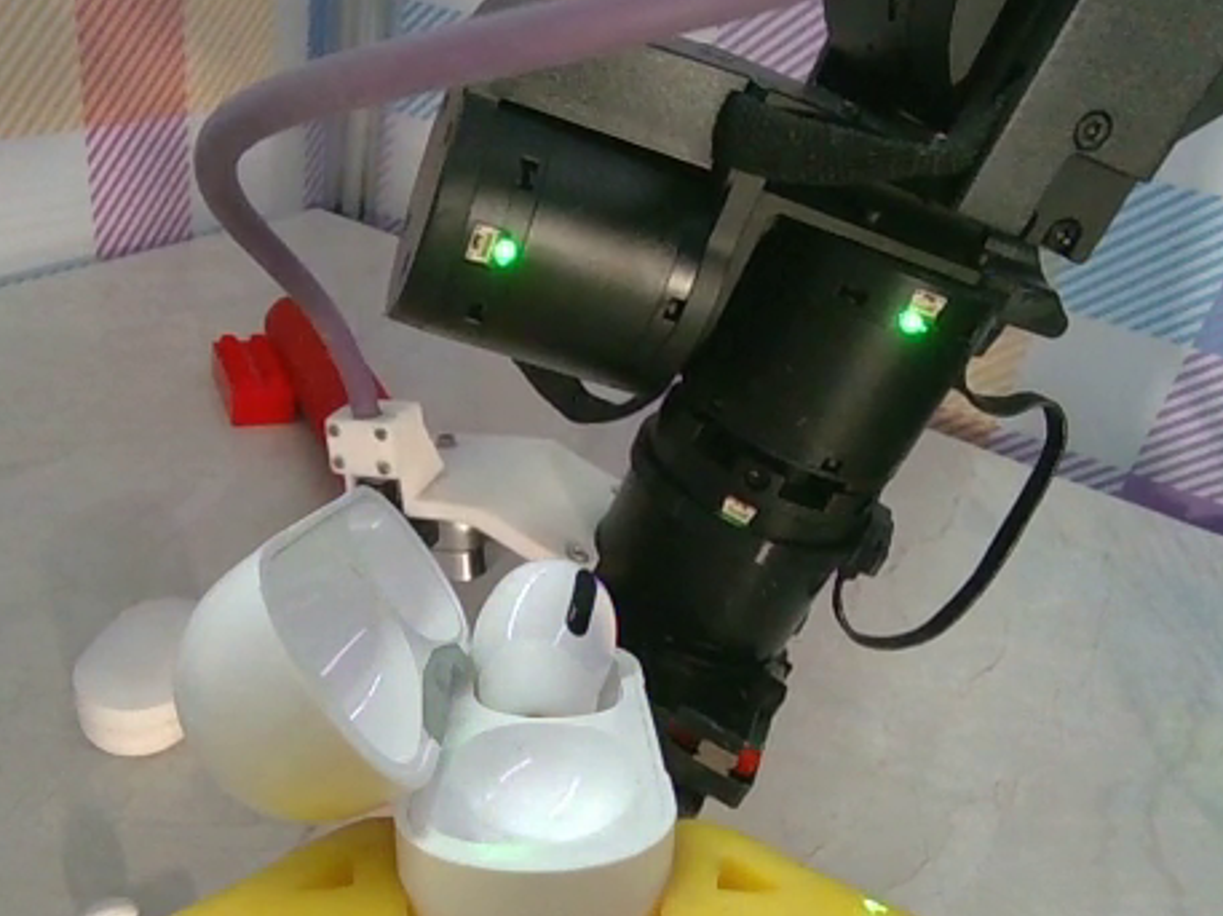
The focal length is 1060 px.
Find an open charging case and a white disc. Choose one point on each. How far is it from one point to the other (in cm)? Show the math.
Open charging case: at (509, 847), depth ≈ 7.1 cm
White disc: at (127, 681), depth ≈ 33.3 cm
Difference in the image plane ≈ 13.2 cm
Depth difference = 33.3 - 7.1 = 26.2 cm
Distance = √(difference in the image plane² + depth difference²) = √(13.2² + 26.2²) = 29.3 cm
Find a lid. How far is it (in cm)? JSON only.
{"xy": [319, 654], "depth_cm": 7.2}
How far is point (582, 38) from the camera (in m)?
0.123
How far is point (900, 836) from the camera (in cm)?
36.1
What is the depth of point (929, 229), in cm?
20.5
